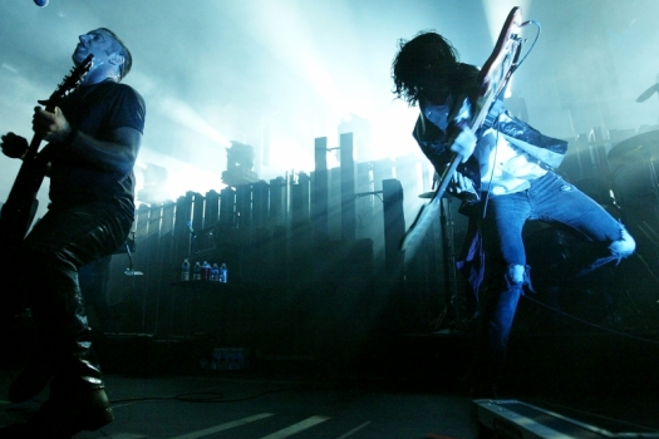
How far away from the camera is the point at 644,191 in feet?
17.7

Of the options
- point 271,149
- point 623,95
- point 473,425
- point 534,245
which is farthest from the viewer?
point 271,149

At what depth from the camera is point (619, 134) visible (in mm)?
7730

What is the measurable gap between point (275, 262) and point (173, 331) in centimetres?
333

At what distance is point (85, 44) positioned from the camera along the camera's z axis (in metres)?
2.22

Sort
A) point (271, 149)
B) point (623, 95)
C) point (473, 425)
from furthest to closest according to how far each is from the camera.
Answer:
point (271, 149)
point (623, 95)
point (473, 425)

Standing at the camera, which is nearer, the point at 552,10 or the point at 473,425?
the point at 473,425

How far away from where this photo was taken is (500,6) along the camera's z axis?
686 centimetres

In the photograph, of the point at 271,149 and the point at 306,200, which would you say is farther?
the point at 271,149

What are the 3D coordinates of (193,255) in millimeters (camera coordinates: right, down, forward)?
(-3757, 975, 10225)

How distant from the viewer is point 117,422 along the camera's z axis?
1939mm

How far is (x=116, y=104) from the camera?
1.94m

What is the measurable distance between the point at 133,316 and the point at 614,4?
43.8 ft

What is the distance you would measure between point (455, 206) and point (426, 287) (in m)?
1.87

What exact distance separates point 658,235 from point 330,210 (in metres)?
6.68

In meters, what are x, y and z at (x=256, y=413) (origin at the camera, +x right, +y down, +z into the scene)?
(-0.43, 1.14, 2.24)

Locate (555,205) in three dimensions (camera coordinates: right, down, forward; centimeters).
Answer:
(141, -10, 242)

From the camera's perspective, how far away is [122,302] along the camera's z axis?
1066 centimetres

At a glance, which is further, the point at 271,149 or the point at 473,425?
the point at 271,149

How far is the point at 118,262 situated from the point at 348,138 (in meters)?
8.20

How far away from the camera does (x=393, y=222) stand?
5804 mm

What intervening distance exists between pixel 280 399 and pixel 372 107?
33.3ft

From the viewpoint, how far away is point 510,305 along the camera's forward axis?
88.6 inches
